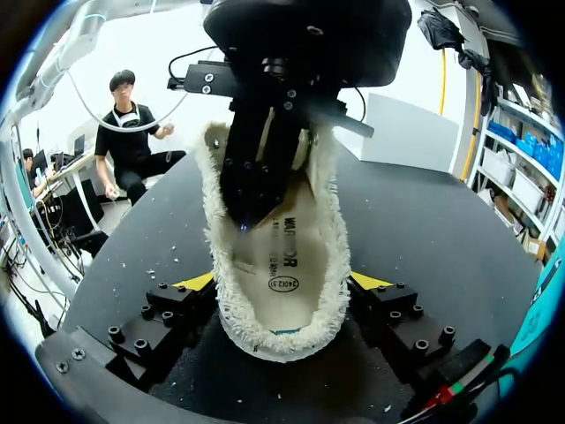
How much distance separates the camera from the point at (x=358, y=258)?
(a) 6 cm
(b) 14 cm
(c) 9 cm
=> (b)
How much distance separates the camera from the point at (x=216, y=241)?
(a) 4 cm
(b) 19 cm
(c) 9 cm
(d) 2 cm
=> (c)
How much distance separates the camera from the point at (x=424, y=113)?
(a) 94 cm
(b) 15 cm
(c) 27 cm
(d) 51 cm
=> (c)
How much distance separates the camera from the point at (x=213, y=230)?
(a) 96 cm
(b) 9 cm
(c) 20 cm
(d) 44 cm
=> (b)
